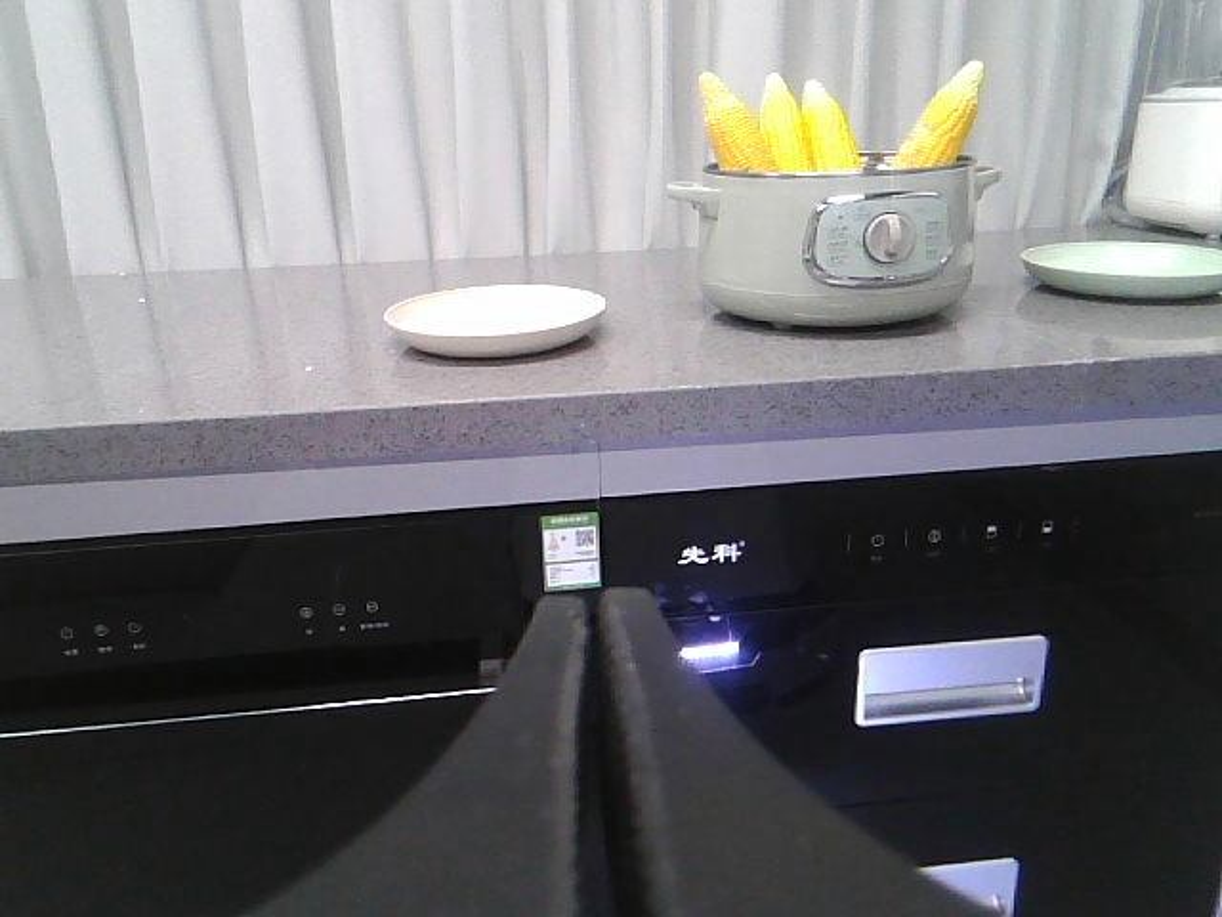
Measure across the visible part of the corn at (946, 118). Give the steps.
Real size ~ 4.1 cm
Edges: (927, 107), (967, 132)
Size in the image = sqrt((967 - 927)**2 + (132 - 107)**2) = 47 px
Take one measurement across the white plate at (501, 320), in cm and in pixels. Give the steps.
Real size ~ 18.3 cm
Edges: (386, 320), (596, 320)
Size in the image = 596 - 386 = 210 px
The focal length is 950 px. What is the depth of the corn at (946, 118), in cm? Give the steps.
Distance from the camera = focal length * real size / size in the image = 950 * 4.1 / 47 = 82.9 cm
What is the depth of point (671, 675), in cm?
7.7
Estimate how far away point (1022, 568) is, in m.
0.75
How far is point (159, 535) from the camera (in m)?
0.69
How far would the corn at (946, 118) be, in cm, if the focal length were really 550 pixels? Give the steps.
Distance from the camera = focal length * real size / size in the image = 550 * 4.1 / 47 = 48.0 cm
